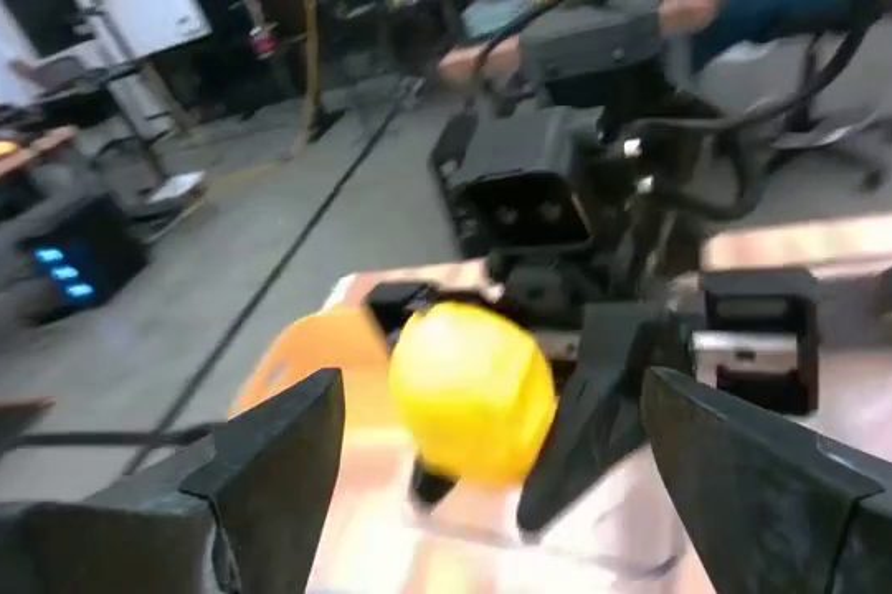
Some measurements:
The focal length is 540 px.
The gap from the gripper tips to the lemon at (473, 388) is around 0.05 m.
